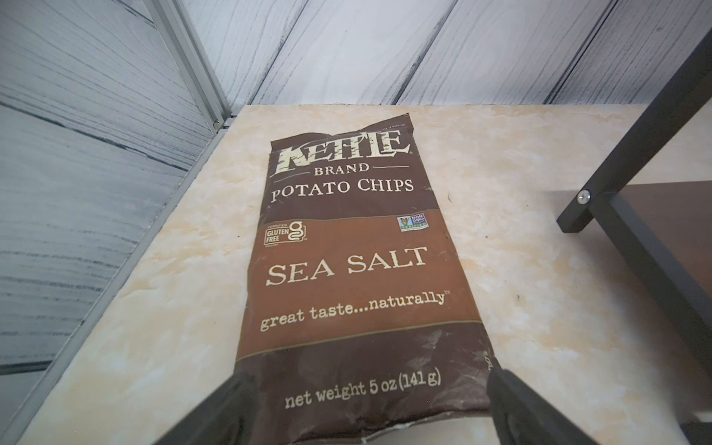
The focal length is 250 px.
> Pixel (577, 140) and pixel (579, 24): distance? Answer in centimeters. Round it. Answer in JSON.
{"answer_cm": 15}
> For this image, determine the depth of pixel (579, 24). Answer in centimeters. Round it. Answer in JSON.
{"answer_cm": 31}
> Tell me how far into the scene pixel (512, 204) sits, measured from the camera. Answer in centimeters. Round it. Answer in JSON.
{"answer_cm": 23}
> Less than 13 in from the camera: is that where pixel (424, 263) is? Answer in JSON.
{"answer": true}
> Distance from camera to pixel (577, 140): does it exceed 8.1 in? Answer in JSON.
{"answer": true}
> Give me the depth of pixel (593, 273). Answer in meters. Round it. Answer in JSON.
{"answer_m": 0.19}
